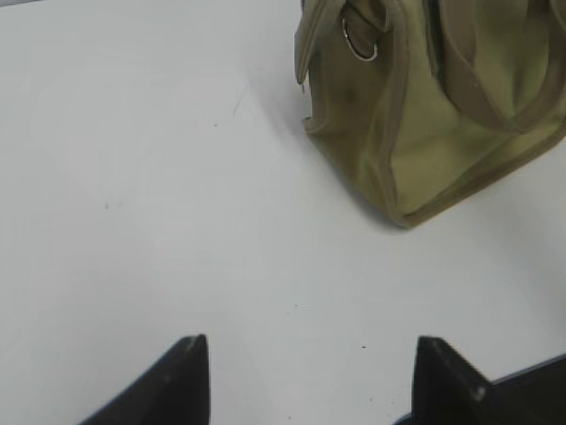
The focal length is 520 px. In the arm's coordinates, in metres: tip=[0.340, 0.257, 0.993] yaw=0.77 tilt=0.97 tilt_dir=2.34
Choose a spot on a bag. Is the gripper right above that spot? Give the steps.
Bag: at (443, 116)
Spot straight below the gripper: below the image
Error right in the image ≈ 0.096 m
Error up in the image ≈ 0.234 m
Image right, in the arm's axes = (cos(yaw), sin(yaw)) = (cos(0.77), sin(0.77)) = (0.718, 0.696)
Image up, in the arm's axes = (-sin(yaw), cos(yaw)) = (-0.696, 0.718)
Move = error right × image right + error up × image up = 0.096 × (0.718, 0.696) + 0.234 × (-0.696, 0.718) = (-0.094, 0.235) m
Goal = tip + move = (0.340, 0.257) + (-0.094, 0.235) = (0.246, 0.492) m
Length of the move = √((-0.094)² + 0.235²) = 0.253 m
Lined up (within 0.02 m)? 0.253 ≥ 0.02, so no
